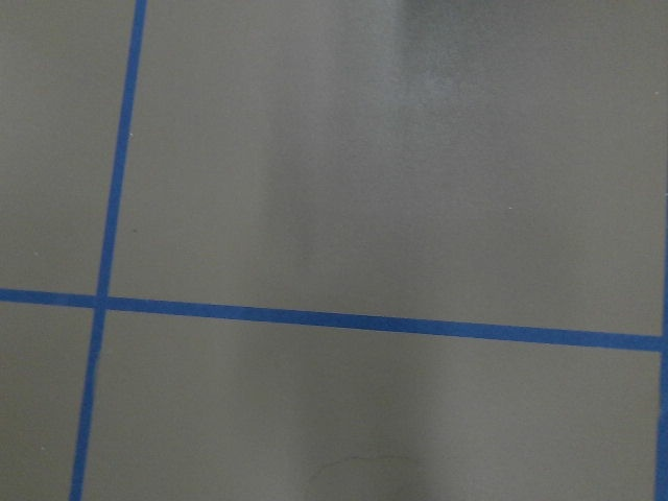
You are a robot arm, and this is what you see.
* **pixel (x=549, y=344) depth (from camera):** 13.1 in
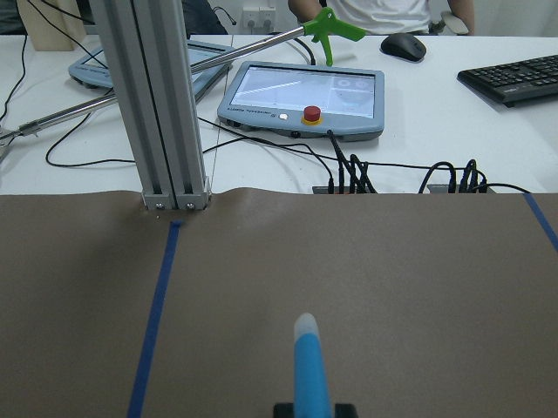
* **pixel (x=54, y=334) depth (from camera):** 13.4 in
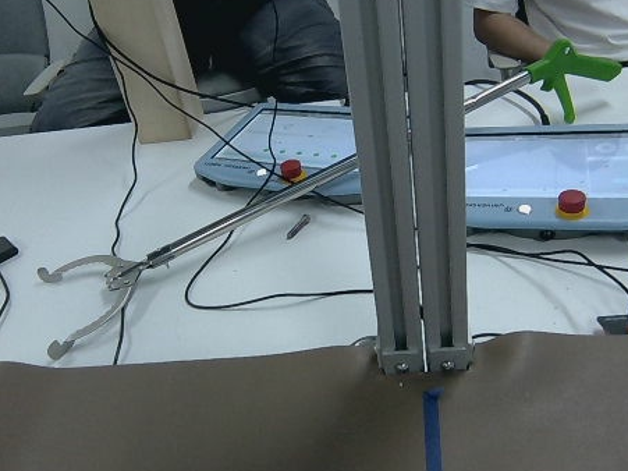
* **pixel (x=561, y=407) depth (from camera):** 16.9 in
